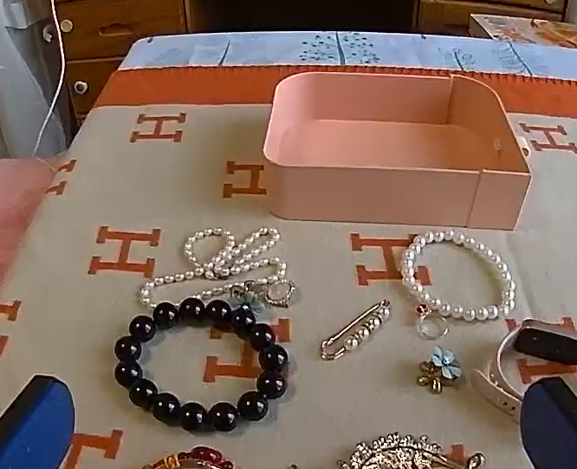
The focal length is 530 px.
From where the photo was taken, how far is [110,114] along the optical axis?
470 mm

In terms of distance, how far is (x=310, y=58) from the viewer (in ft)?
1.786

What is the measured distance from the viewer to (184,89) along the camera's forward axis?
1.627ft

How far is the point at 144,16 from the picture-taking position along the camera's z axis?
1090 millimetres

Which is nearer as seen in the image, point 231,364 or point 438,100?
point 231,364

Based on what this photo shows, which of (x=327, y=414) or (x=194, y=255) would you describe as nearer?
(x=327, y=414)

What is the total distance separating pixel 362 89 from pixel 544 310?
0.752 ft

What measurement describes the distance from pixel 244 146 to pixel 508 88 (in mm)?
275

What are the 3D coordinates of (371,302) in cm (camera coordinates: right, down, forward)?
(4.9, 4.0, 31.1)

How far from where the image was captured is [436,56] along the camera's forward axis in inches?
21.58

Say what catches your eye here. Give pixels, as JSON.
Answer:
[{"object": "pink box", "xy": [395, 159]}]

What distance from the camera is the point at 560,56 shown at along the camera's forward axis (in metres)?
0.559

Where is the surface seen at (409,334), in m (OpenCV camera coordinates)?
(0.068, 0.057, 0.294)

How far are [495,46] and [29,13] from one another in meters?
1.092

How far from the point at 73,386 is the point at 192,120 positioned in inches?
10.40

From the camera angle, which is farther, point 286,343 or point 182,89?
point 182,89

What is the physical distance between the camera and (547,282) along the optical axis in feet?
1.034

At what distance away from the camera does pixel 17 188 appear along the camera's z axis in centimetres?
60.8
